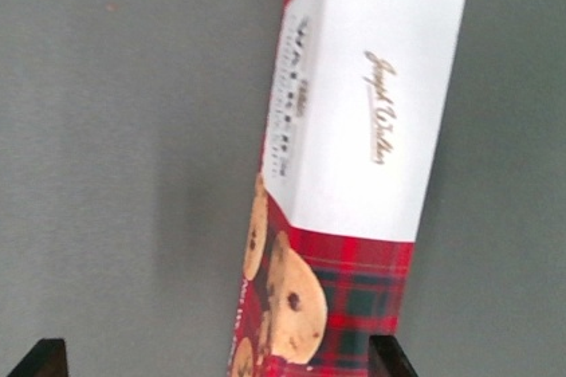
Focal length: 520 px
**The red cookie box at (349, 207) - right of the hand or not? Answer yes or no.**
Yes

